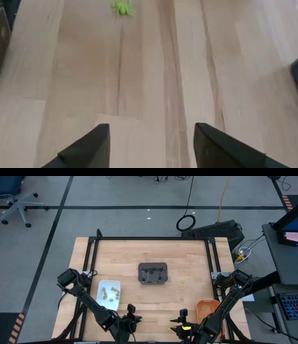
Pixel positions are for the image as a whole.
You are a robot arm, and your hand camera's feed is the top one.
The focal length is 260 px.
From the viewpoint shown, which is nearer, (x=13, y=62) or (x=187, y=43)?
(x=13, y=62)

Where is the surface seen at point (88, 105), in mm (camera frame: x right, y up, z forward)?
(-60, -21, 258)

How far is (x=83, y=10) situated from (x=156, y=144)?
0.171 m

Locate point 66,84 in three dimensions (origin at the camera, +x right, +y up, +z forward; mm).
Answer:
(-83, 0, 258)

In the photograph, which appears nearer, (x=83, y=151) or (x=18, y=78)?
(x=83, y=151)

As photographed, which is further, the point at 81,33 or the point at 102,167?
the point at 81,33

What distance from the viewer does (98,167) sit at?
80mm

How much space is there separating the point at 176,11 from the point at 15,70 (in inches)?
8.58

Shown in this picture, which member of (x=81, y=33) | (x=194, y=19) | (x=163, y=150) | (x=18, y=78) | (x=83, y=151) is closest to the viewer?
(x=83, y=151)

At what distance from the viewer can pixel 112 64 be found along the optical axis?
0.285m

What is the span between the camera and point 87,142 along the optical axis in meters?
0.084

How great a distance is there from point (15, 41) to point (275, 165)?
0.253m

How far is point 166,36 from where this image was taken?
333 mm

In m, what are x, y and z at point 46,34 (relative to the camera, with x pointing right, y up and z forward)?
(-0.108, 0.052, 0.269)

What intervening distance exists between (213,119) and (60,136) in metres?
0.167

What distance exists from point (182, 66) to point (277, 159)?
0.148 m

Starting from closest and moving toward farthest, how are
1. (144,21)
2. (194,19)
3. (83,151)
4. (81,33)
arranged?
1. (83,151)
2. (81,33)
3. (144,21)
4. (194,19)

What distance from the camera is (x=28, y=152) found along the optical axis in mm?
220

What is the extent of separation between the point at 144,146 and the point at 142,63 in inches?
3.68

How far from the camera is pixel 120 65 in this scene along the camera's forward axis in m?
0.289

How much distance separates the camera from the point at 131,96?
0.281 m

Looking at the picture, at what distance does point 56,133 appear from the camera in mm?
236

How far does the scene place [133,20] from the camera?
32.6 centimetres
